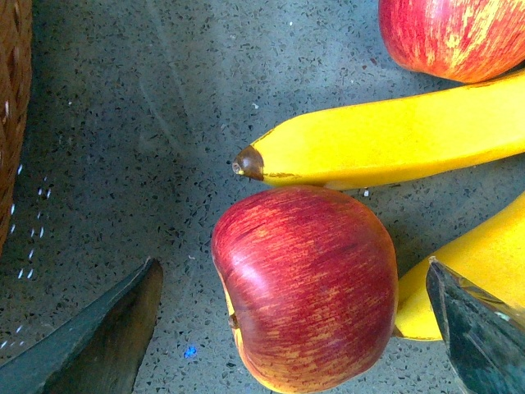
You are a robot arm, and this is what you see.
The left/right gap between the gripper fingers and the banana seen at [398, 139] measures 51 millimeters to the right.
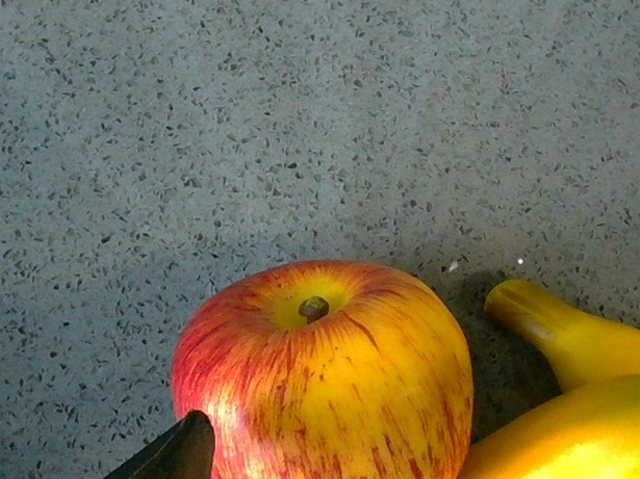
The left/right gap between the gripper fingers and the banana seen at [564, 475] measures 35 millimeters to the right.
